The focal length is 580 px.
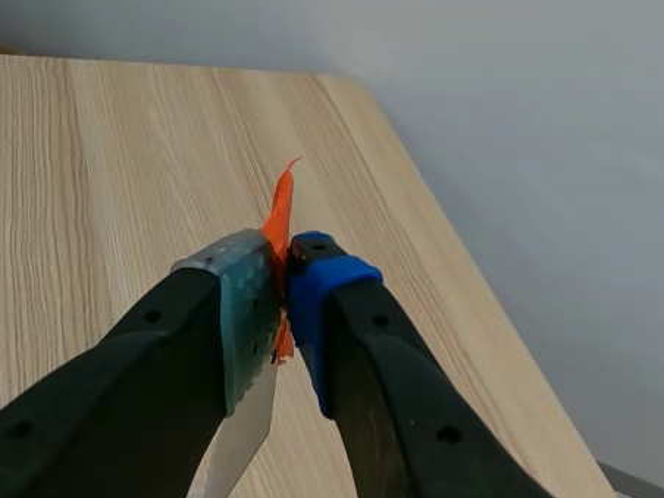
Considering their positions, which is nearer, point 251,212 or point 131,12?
point 251,212

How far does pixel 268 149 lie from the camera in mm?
663

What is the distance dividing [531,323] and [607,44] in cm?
54.1

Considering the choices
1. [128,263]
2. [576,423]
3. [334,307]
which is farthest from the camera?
[576,423]

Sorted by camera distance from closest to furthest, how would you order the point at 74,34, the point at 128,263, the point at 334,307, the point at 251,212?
1. the point at 334,307
2. the point at 128,263
3. the point at 251,212
4. the point at 74,34

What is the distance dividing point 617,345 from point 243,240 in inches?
43.33

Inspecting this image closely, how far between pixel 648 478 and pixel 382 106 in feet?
3.583

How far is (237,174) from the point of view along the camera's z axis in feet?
2.043

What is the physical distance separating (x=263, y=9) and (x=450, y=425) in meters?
0.803

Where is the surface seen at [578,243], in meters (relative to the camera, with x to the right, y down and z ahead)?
(0.398, -0.010, 0.923)

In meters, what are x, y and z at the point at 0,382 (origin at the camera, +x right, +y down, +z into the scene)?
(-0.238, 0.096, 0.413)

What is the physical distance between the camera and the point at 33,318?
1.479 ft

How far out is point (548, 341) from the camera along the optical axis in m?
1.097

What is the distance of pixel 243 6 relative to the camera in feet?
2.572

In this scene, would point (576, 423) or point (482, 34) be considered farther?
point (576, 423)

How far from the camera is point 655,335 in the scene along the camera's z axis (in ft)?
3.329

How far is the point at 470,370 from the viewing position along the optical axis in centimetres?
55.9

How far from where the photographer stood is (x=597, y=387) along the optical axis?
45.23 inches

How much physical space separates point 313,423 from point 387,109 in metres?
0.519

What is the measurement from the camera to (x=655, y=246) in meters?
0.888

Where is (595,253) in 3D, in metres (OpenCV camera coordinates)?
(0.429, 0.007, 0.927)

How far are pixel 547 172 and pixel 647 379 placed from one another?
0.526 meters

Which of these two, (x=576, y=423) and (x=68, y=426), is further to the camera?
(x=576, y=423)
